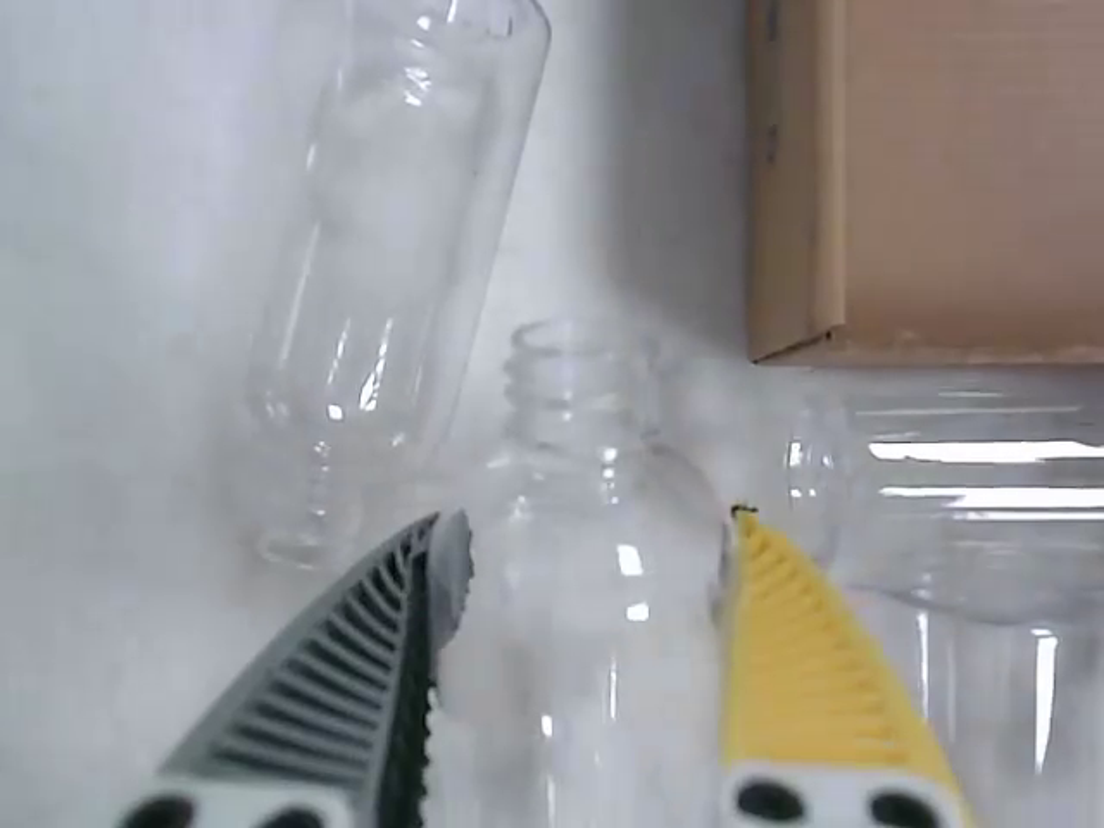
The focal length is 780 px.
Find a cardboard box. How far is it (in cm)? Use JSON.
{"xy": [928, 130], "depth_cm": 17.7}
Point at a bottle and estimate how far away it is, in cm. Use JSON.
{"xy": [363, 344], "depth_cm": 18.3}
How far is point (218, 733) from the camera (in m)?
0.081
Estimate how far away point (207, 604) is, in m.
0.180
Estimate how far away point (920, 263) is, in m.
0.174
